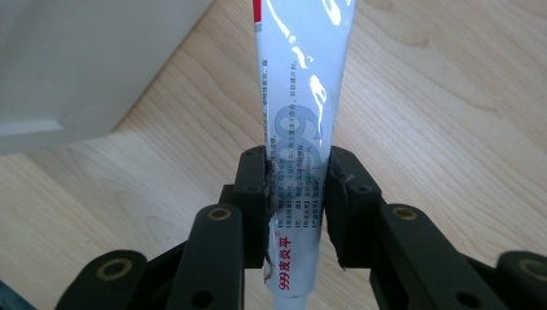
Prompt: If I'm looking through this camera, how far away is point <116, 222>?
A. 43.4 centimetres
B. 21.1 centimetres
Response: B.

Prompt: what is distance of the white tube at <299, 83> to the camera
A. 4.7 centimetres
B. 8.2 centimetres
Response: B.

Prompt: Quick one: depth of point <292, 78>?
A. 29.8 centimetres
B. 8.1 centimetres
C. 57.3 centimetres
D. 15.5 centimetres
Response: B.

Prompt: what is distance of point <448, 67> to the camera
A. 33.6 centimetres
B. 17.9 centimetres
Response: B.

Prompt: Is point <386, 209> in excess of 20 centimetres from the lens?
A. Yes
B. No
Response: B.

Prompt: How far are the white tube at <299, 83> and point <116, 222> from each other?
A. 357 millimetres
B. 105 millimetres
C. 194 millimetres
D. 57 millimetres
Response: C.

